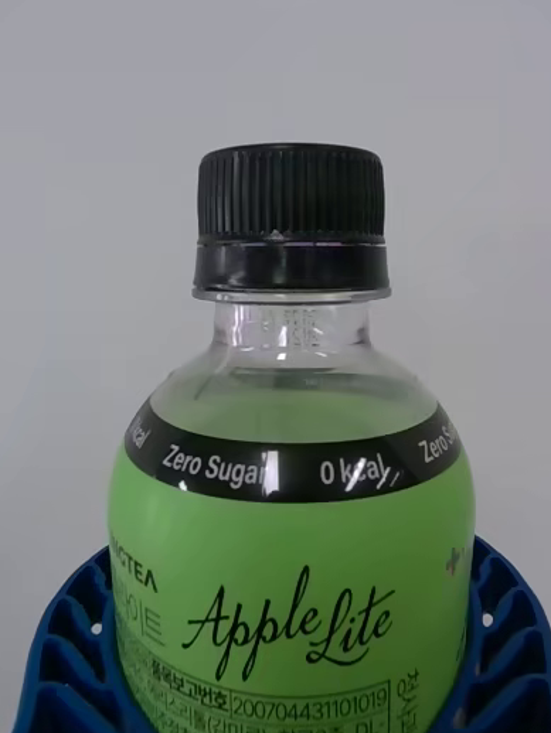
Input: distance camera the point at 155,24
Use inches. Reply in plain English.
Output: Looks like 10.9 inches.
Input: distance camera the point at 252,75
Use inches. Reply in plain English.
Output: Looks like 10.8 inches.
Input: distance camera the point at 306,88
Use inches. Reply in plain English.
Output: Looks like 10.7 inches.
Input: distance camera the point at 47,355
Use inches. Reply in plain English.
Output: Looks like 11.5 inches.
